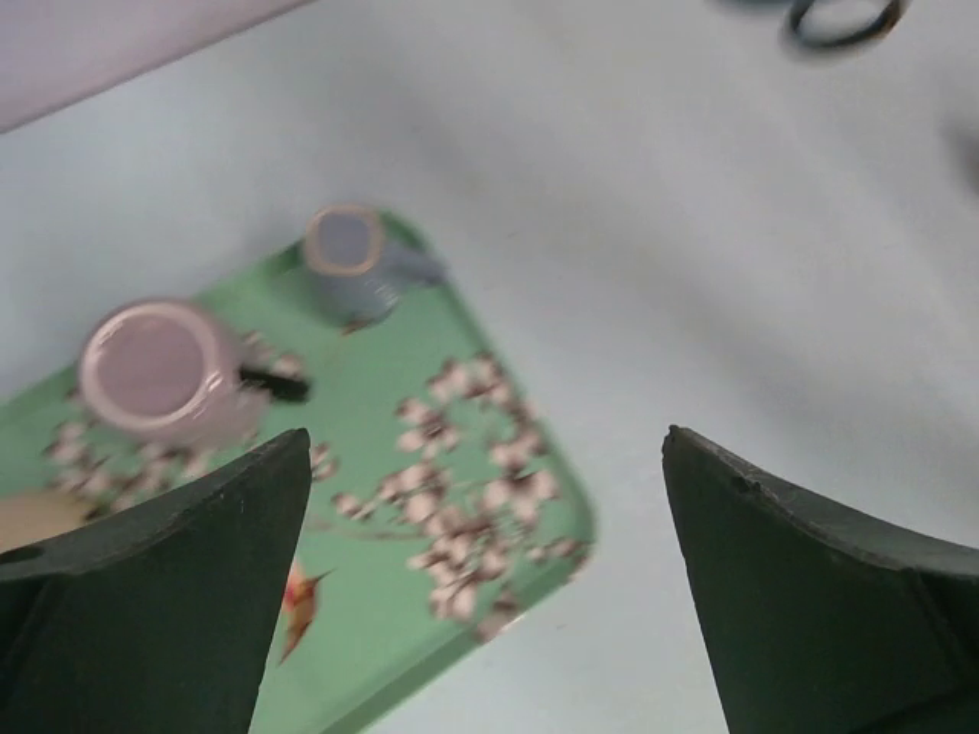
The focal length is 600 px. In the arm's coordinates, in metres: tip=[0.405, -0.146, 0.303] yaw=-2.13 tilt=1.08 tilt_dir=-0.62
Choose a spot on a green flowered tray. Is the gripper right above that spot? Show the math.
Green flowered tray: at (450, 513)
Going straight down, the gripper lands at: (449, 473)
Offset right in the image ≈ 0.001 m
Offset up in the image ≈ -0.028 m
Image right, in the arm's axes = (cos(yaw), sin(yaw)) = (cos(-2.13), sin(-2.13)) = (-0.531, -0.848)
Image up, in the arm's axes = (-sin(yaw), cos(yaw)) = (0.848, -0.531)
Move = offset right × image right + offset up × image up = 0.001 × (-0.531, -0.848) + (-0.028) × (0.848, -0.531) = (-0.024, 0.014) m
New position = tip + move = (0.405, -0.146) + (-0.024, 0.014) = (0.381, -0.132) m
Distance to move = √((-0.024)² + 0.014²) = 0.028 m
Lined up (within 0.02 m)? 0.028 ≥ 0.02, so no
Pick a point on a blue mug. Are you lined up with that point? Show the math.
Blue mug: at (361, 266)
Going straight down, the gripper lands at: (449, 473)
Offset right in the image ≈ -0.055 m
Offset up in the image ≈ 0.119 m
Image right, in the arm's axes = (cos(yaw), sin(yaw)) = (cos(-2.13), sin(-2.13)) = (-0.531, -0.848)
Image up, in the arm's axes = (-sin(yaw), cos(yaw)) = (0.848, -0.531)
Move = offset right × image right + offset up × image up = -0.055 × (-0.531, -0.848) + 0.119 × (0.848, -0.531) = (0.130, -0.017) m
New position = tip + move = (0.405, -0.146) + (0.130, -0.017) = (0.535, -0.163) m
Distance to move = √(0.130² + (-0.017)²) = 0.131 m
Lined up (within 0.02 m)? 0.131 ≥ 0.02, so no
